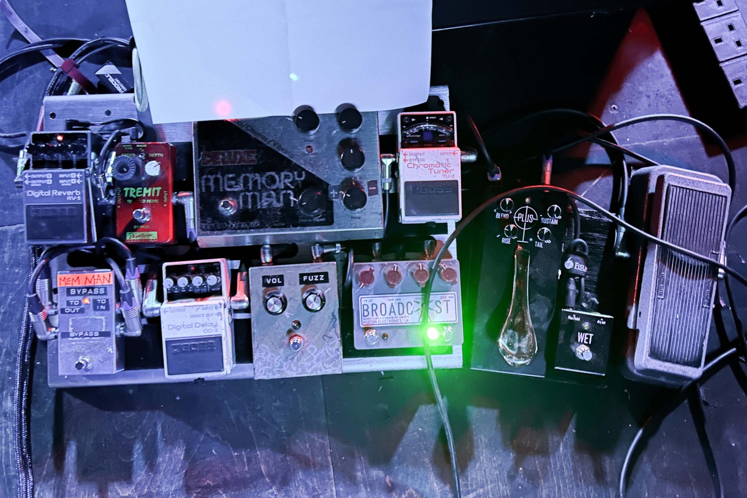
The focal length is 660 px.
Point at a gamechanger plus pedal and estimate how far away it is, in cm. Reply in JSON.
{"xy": [519, 284], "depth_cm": 71.8}
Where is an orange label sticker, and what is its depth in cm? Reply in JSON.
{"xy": [84, 279], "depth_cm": 68.4}
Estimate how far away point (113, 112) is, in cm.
72.3
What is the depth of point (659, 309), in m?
0.708
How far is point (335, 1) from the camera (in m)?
0.631
